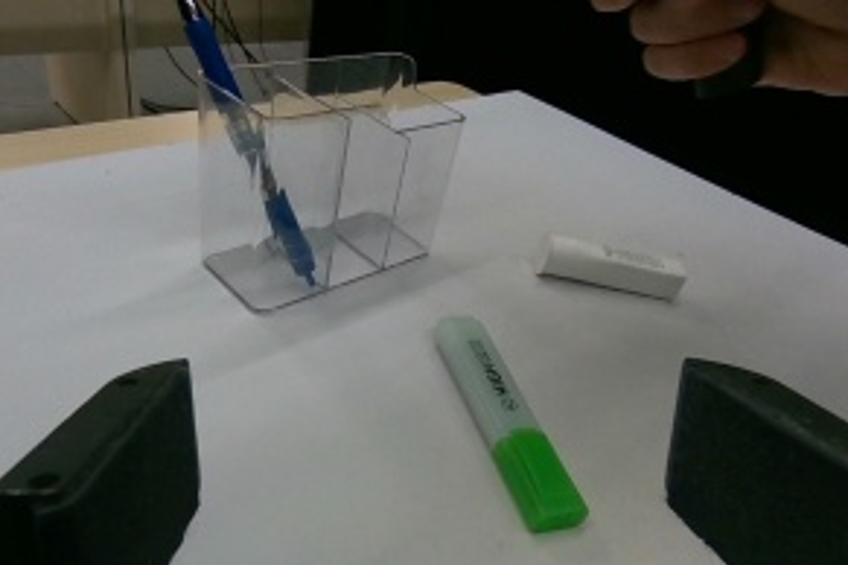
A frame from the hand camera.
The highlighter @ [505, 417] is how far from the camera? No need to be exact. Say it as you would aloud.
Twenty-seven centimetres

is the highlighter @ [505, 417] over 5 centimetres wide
No

